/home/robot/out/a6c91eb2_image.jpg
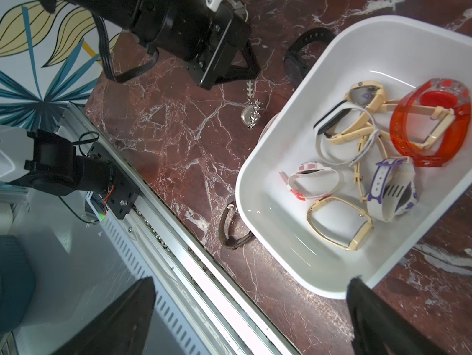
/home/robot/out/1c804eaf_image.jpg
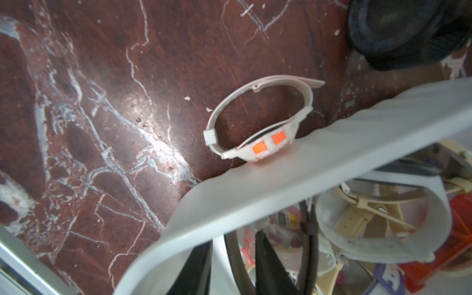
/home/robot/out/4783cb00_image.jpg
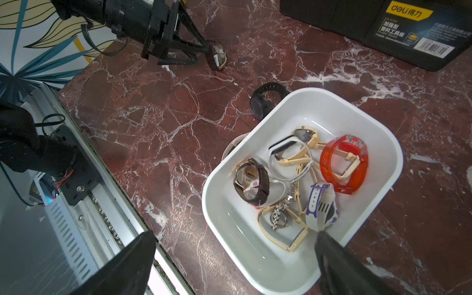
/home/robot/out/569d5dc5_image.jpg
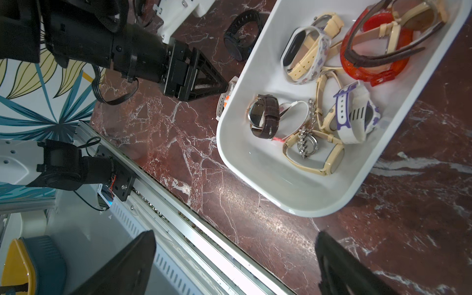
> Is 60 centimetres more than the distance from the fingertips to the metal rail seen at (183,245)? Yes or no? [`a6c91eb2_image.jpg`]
Yes.
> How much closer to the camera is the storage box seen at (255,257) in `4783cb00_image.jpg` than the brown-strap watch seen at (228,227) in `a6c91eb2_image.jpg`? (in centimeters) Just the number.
7.8
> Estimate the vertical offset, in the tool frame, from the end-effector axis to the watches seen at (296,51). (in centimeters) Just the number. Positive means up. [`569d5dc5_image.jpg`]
9.4
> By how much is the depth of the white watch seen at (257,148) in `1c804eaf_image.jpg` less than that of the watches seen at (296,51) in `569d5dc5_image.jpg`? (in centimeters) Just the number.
14.2
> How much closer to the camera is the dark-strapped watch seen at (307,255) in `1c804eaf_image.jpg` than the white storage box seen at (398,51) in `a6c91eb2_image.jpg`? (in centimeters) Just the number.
12.8
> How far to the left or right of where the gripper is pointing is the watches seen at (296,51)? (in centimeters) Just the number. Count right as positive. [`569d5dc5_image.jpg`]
8.7
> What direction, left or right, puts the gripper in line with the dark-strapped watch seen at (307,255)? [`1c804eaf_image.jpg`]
right
